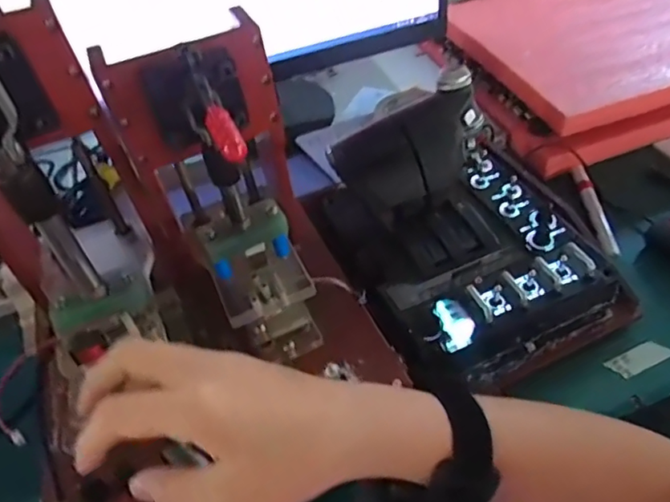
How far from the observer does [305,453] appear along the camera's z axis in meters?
0.252

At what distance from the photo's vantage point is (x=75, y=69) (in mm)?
329

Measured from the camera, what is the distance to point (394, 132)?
0.480 metres

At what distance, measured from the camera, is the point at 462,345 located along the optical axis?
0.416 metres

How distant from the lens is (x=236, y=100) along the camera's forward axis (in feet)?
1.177

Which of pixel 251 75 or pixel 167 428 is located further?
pixel 251 75

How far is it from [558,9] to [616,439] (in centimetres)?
59.4

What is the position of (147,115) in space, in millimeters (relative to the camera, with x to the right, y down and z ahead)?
(-118, -86, 351)

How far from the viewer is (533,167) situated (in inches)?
24.30

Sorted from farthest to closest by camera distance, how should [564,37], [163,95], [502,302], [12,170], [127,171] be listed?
[564,37], [502,302], [127,171], [163,95], [12,170]

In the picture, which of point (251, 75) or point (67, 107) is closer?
point (67, 107)

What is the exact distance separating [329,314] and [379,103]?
0.367m

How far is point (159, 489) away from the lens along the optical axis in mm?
251

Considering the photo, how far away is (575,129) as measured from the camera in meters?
0.569

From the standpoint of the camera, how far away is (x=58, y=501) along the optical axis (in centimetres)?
35.6

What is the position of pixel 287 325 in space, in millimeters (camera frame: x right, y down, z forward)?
(-35, 57, 415)

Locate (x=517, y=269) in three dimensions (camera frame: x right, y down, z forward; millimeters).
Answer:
(154, 15, 455)

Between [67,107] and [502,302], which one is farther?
[502,302]

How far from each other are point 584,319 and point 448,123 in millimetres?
206

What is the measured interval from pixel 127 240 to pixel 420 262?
24.4cm

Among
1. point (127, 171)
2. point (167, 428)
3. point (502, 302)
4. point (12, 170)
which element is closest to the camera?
point (167, 428)

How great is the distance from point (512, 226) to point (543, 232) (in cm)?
2.8

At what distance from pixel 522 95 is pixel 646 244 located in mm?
216
